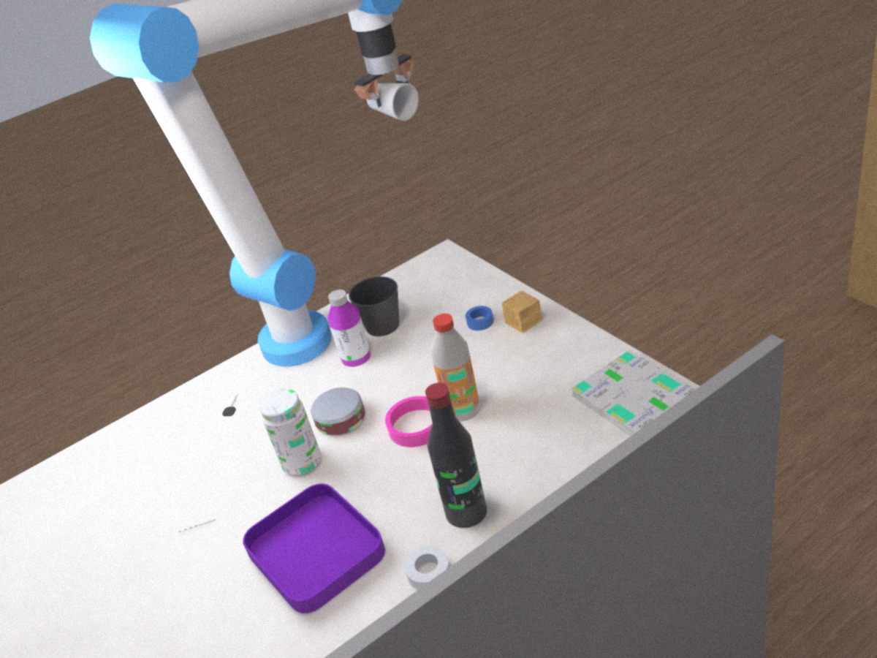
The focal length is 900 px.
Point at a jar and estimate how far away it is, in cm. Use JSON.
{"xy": [289, 431], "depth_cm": 133.5}
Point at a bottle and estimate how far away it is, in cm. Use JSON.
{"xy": [454, 462], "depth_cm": 117.5}
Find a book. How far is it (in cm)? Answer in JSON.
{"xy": [631, 392], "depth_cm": 138.6}
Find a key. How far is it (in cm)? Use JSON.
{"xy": [230, 409], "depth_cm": 154.7}
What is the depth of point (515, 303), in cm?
156.4
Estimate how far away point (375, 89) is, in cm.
165.5
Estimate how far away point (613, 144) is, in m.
3.66
